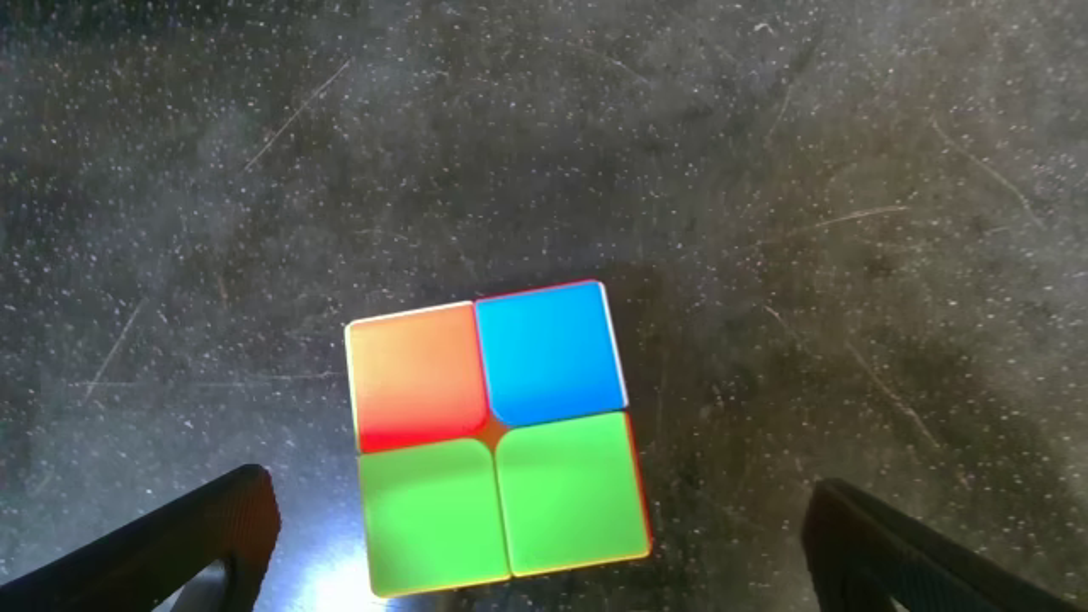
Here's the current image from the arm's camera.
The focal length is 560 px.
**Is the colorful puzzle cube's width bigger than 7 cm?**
no

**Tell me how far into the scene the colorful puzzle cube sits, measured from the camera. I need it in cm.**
10.0

